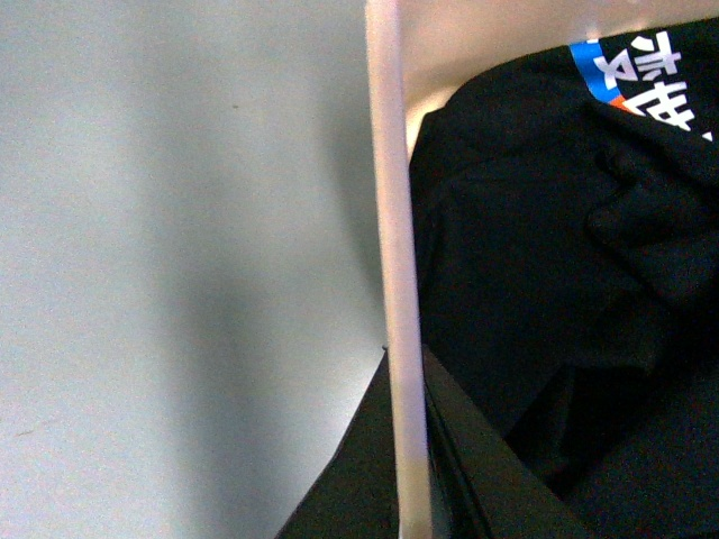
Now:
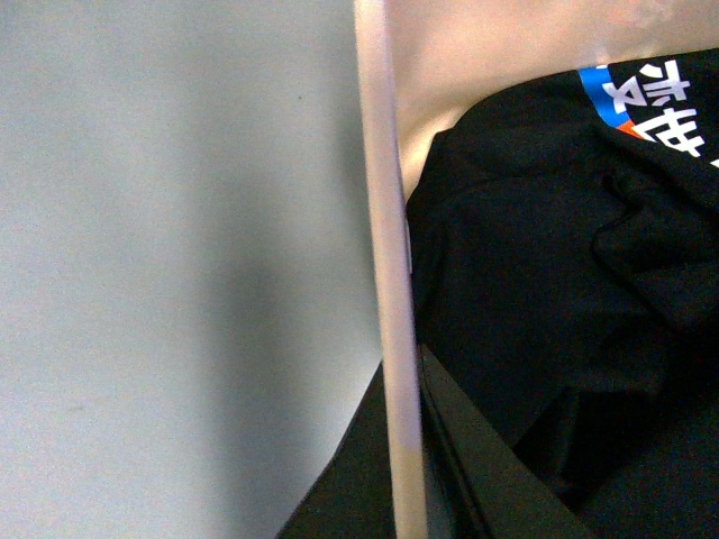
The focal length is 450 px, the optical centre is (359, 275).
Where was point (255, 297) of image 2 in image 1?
[232, 297]
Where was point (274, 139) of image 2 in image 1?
[249, 139]
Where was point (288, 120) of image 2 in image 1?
[262, 119]
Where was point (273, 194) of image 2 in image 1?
[249, 194]
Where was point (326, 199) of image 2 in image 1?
[301, 198]
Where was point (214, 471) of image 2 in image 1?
[193, 471]
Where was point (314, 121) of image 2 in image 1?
[288, 120]
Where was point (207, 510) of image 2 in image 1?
[187, 511]
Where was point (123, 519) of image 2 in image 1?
[102, 522]
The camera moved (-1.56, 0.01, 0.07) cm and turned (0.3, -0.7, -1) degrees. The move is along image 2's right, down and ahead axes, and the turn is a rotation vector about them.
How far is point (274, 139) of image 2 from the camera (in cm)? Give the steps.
Same point in image 1: (249, 139)
Lens distortion: small
Without the rotation = (249, 139) rotated by (-0.3, 0.7, 1) degrees = (257, 140)
Disparity in x = 257 - 274 = -17 px
Pixels from centre = 257 - 359 = -102 px
Depth = (focal length * move right - pixels from centre * move ahead) / disparity = (450 * (-1.56) - (-102) * 0.07) / (-17) = (-702 - (-7.14)) / (-17) = -694.86 / (-17) = 40.9 cm
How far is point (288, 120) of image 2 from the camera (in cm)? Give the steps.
Same point in image 1: (262, 119)
Lens distortion: small
Without the rotation = (262, 119) rotated by (-0.3, 0.7, 1) degrees = (271, 120)
Disparity in x = 271 - 288 = -17 px
Pixels from centre = 271 - 359 = -88 px
Depth = (focal length * move right - pixels from centre * move ahead) / disparity = (450 * (-1.56) - (-88) * 0.07) / (-17) = (-702 - (-6.16)) / (-17) = -695.84 / (-17) = 40.9 cm
